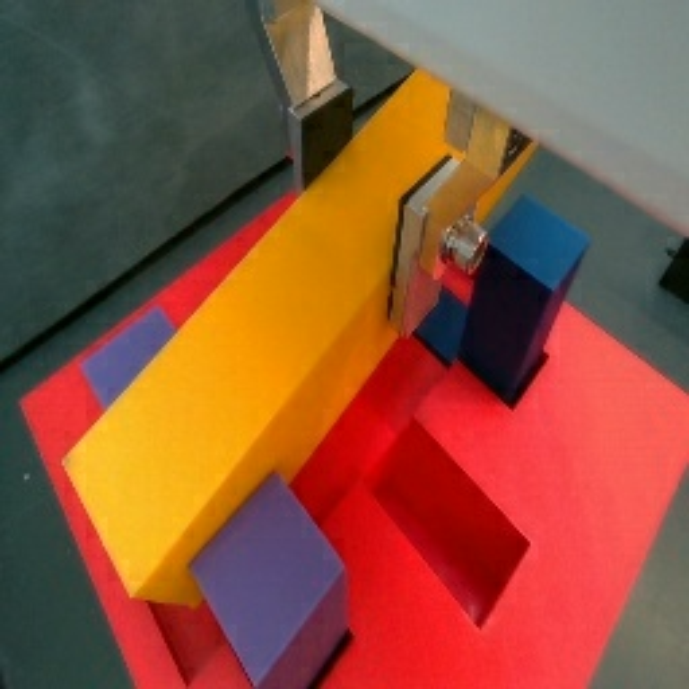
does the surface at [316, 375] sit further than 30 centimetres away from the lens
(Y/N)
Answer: N
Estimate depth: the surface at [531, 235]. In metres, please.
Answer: About 0.161 metres
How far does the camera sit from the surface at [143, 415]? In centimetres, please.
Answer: About 10.8 centimetres
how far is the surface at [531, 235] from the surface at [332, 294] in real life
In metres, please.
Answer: About 0.089 metres
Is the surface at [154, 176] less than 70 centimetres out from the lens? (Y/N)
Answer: Y
